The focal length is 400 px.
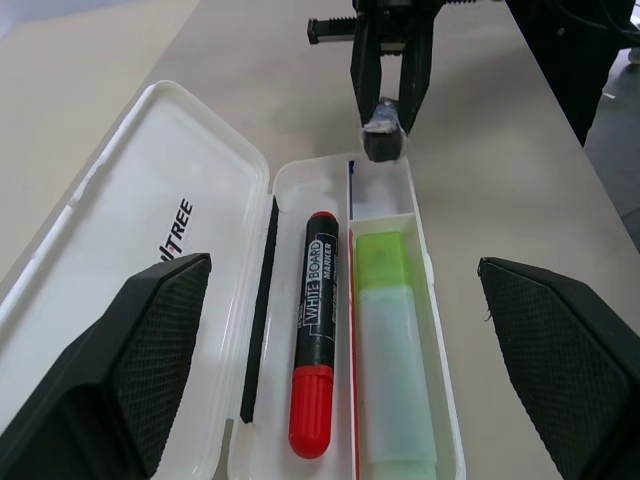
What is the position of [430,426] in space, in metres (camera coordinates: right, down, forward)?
(0.043, 0.073, 0.153)

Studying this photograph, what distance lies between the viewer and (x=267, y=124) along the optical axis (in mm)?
334

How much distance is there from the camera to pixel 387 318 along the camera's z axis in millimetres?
185

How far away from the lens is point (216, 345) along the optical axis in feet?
0.552

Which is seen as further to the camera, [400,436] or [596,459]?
[400,436]

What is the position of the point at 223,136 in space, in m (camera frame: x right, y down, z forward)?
(-0.054, -0.059, 0.220)

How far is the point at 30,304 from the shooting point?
0.122m

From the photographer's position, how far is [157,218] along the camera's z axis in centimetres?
16.6

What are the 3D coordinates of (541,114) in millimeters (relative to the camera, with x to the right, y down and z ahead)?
(156, -90, 274)

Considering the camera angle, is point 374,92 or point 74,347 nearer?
point 74,347

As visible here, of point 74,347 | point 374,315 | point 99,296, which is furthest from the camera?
point 374,315

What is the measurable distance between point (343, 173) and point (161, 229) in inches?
5.20

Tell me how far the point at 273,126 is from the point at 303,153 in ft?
0.171

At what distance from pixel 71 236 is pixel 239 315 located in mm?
78

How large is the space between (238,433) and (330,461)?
4.0cm

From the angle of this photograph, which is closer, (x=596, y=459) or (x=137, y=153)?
(x=596, y=459)

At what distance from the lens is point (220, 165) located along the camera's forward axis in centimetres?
21.2

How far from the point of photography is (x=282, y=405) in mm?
174

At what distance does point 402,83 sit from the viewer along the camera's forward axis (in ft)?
0.702

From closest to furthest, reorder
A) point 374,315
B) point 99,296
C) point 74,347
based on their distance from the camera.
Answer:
point 74,347, point 99,296, point 374,315

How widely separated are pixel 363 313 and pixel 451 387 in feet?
0.165

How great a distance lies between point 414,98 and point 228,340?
0.505 feet

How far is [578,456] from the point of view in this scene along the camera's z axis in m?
0.066
